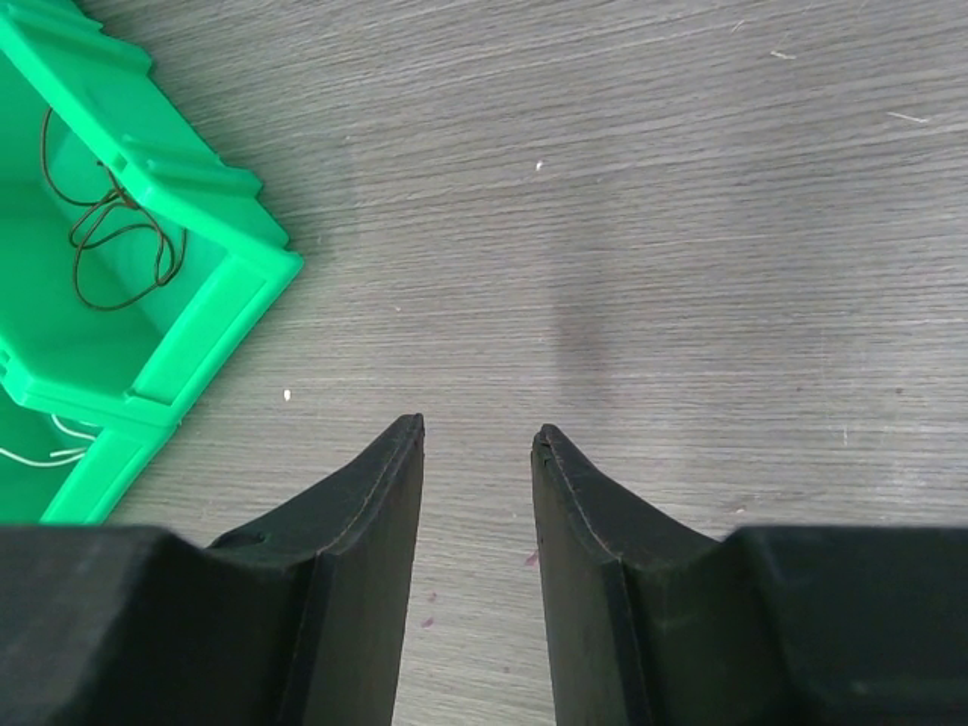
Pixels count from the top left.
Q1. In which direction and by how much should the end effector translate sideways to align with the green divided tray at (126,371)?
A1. My estimate is 17.6 cm left.

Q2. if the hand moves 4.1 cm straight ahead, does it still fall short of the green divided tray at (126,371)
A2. yep

